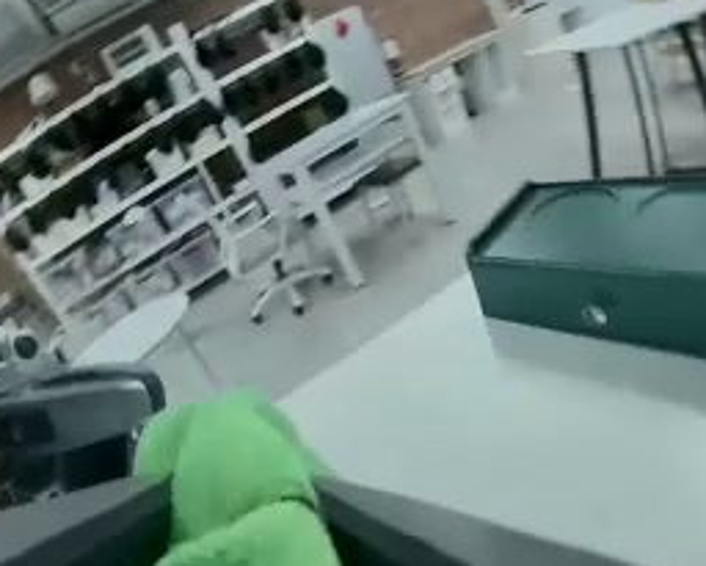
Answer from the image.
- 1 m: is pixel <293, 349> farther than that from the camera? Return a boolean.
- True
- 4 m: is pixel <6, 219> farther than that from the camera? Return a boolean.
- False
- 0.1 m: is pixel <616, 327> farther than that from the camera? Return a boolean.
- True
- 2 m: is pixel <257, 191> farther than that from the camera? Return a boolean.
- True
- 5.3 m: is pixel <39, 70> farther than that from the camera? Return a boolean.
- False
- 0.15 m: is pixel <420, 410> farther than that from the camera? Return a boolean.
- True
